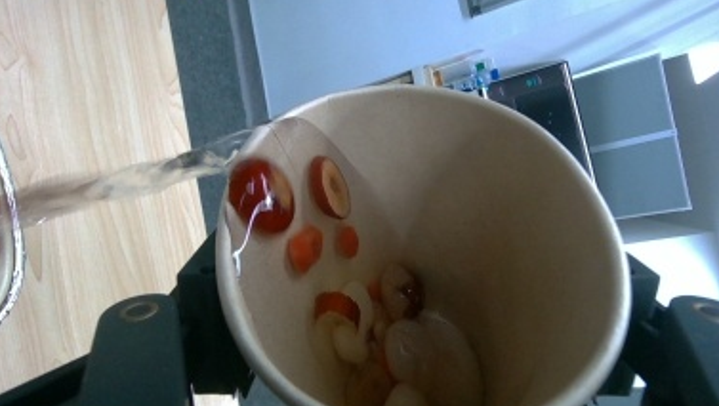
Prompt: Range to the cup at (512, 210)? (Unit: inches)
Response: Roughly 3.8 inches from the viewpoint.

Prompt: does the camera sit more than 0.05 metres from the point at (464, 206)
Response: Yep.

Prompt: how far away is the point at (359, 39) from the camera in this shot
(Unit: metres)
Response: The point at (359, 39) sits about 1.485 metres away.

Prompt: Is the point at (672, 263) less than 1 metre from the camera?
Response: Nope.

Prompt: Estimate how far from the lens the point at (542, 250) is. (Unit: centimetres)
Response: Around 8.9 centimetres.

